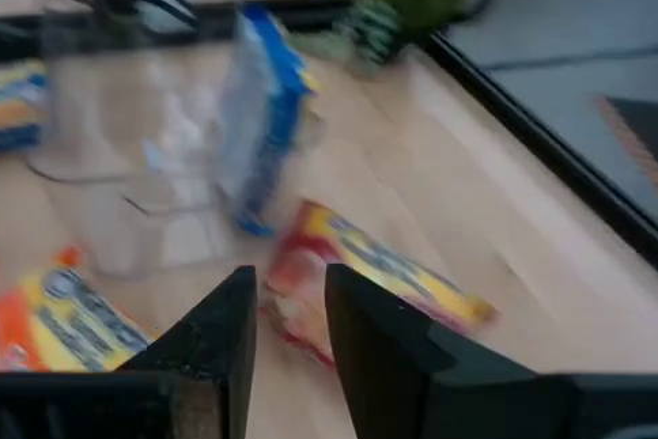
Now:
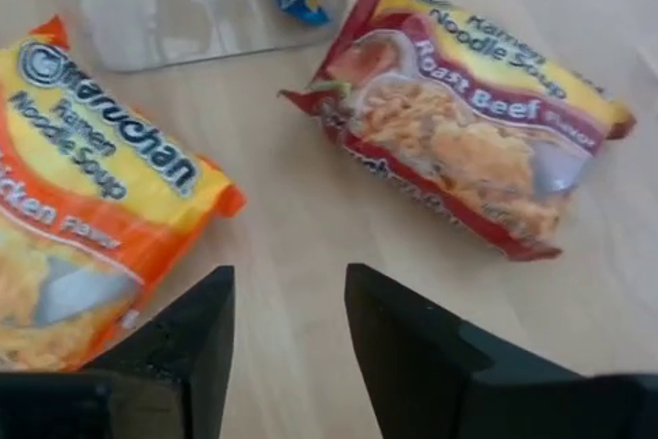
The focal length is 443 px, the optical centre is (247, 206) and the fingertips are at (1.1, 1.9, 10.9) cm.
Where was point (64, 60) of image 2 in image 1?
[77, 280]
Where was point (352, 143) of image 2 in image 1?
[291, 341]
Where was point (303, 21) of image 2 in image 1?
[254, 233]
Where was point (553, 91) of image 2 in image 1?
[426, 296]
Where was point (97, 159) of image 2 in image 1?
[99, 361]
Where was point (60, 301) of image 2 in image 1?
out of view
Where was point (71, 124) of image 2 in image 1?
[80, 331]
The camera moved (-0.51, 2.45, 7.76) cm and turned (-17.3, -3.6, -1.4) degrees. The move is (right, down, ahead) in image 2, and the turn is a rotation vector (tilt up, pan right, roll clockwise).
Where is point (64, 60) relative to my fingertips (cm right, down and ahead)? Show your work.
Same point in image 1: (77, 280)
Lens distortion: small
Without the rotation = (77, 280) rotated by (17.3, 3.6, 1.4) degrees = (109, 141)
Shift in y = 141 - 60 = 81 px
Pixels from centre = 141 - 206 = -65 px
Depth = (focal length × move down - pixels from centre × move ahead) / shift = (443 × 2.45 - (-65) × 7.76) / 81 = (1085.35 - (-504.4)) / 81 = 1589.75 / 81 = 19.6 cm
Right of the camera = (x - centre x) × depth / focal length = (64 - 247) × 19.6 / 443 = -8.1 cm
Down from the camera = (y - centre y) × depth / focal length = (60 - 206) × 19.6 / 443 = -6.5 cm
From the fingertips = (right, down, depth) - fingertips = (-8.1, -6.5, 19.6) - (1.1, 1.9, 10.9) = (-9.2, -8.4, 8.7) cm
Between the fingers? no
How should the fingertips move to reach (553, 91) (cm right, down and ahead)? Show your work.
Same point in image 1: (426, 296)
Lens distortion: small
Without the rotation = (426, 296) rotated by (17.3, 3.6, 1.4) degrees = (455, 166)
Shift in x = 455 - 553 = -98 px
Pixels from centre = 455 - 247 = 208 px
Depth = (focal length × move right - pixels from centre × move ahead) / shift = (443 × (-0.51) - 208 × 7.76) / (-98) = (-225.93 - 1614.08) / (-98) = -1840.01 / (-98) = 18.8 cm
Right of the camera ≈ 13.2 cm
Down from the camera ≈ -4.9 cm
From the fingertips = (right, down, depth) - fingertips = (13.2, -4.9, 18.8) - (1.1, 1.9, 10.9) = (12.1, -6.8, 7.9) cm
Between the fingers? no
